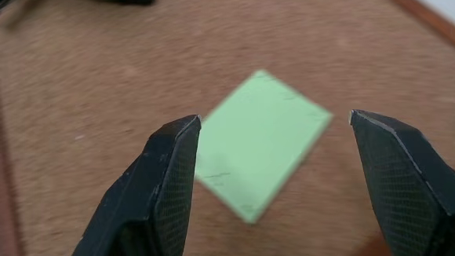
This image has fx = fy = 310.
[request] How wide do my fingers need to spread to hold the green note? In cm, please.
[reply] 5.4 cm.
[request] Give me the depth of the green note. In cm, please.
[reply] 16.6 cm.
